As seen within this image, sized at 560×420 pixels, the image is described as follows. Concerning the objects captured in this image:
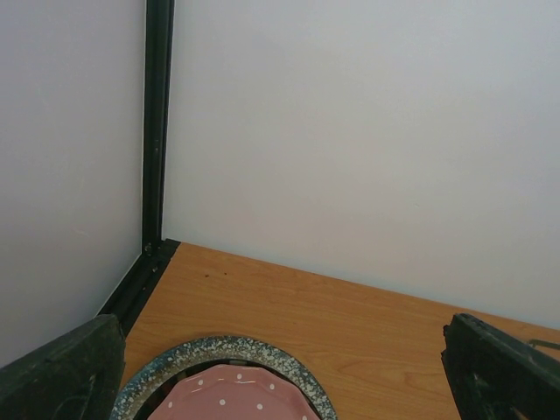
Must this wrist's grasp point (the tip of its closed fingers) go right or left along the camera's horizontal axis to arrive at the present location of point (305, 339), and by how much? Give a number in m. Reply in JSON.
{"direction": "right", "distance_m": 0.044}

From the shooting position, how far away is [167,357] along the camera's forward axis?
17.55 inches

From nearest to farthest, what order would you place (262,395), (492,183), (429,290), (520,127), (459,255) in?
(262,395)
(520,127)
(492,183)
(459,255)
(429,290)

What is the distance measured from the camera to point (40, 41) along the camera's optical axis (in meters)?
0.305

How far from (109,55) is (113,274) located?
1.131 ft

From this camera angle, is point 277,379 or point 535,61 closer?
point 277,379

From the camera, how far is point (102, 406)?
0.276 ft

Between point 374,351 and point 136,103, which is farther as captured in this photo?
point 374,351

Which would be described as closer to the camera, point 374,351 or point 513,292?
point 374,351

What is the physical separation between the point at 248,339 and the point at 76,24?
0.437 m

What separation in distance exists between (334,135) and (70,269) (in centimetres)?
43.1

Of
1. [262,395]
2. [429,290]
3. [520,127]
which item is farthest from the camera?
[429,290]

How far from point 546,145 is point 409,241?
0.264 m

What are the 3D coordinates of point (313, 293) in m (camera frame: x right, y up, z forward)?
(0.068, -0.154, 0.639)

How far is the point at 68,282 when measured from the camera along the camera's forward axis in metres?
0.440

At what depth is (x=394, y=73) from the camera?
0.510 metres

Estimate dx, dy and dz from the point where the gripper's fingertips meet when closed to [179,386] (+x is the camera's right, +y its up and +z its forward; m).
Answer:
(-0.112, -0.163, 0.289)

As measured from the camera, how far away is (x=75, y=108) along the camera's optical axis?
375 mm

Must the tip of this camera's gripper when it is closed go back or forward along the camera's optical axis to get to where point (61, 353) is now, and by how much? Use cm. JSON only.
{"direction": "back", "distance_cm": 2.5}

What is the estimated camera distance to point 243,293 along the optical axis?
0.599 meters

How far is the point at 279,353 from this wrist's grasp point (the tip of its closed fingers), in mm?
427

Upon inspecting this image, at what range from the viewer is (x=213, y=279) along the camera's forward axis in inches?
24.01

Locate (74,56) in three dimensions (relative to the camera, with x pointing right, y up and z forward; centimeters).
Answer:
(-21.2, 16.2, 35.5)

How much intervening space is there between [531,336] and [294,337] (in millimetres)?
497

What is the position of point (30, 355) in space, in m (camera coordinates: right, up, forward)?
(-0.050, -0.029, 0.068)

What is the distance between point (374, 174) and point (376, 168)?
0.039ft

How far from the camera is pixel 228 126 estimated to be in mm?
573
